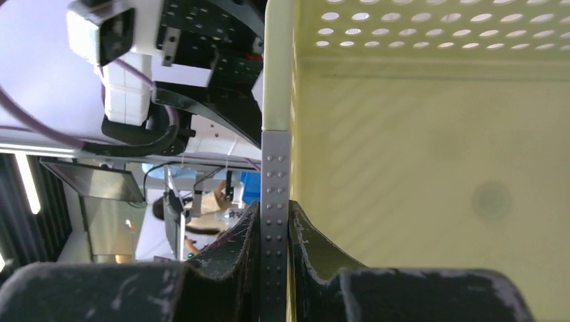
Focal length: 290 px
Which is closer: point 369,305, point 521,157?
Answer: Point 369,305 is closer.
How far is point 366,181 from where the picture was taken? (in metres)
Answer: Point 366,181 sits about 0.215 m away.
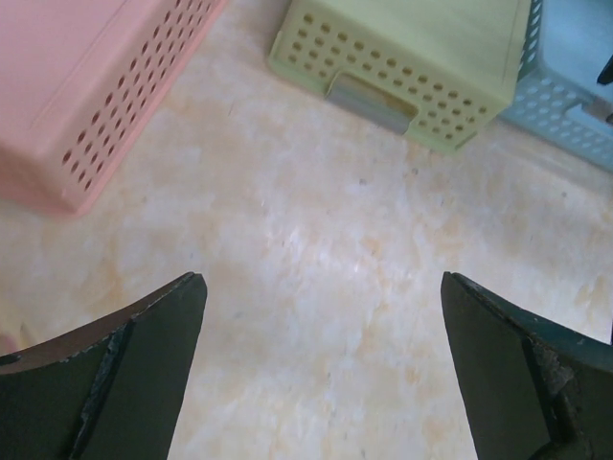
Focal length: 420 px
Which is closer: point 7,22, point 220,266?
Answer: Point 7,22 is closer.
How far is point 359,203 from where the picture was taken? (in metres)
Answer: Point 359,203 sits about 0.363 m away.
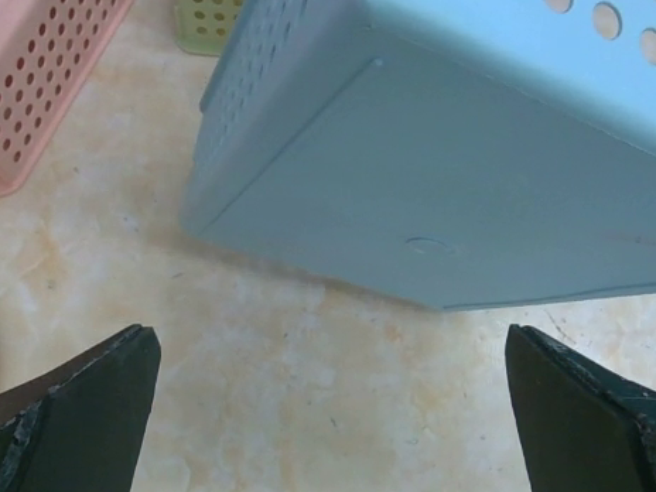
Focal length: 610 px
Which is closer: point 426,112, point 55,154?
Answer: Point 426,112 is closer.
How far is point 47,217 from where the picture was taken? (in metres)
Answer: Point 47,217 sits about 0.428 m away.
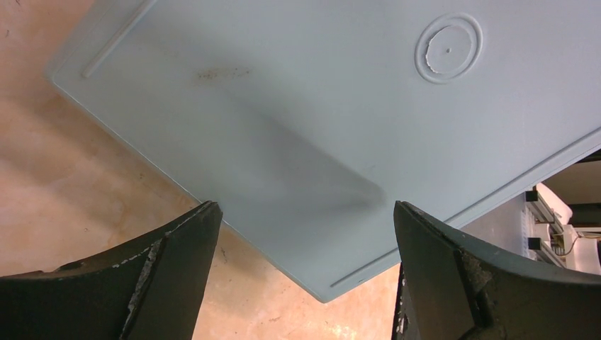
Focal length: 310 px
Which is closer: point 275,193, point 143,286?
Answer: Point 143,286 is closer.
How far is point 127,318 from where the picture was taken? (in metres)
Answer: Point 127,318 sits about 0.074 m away.
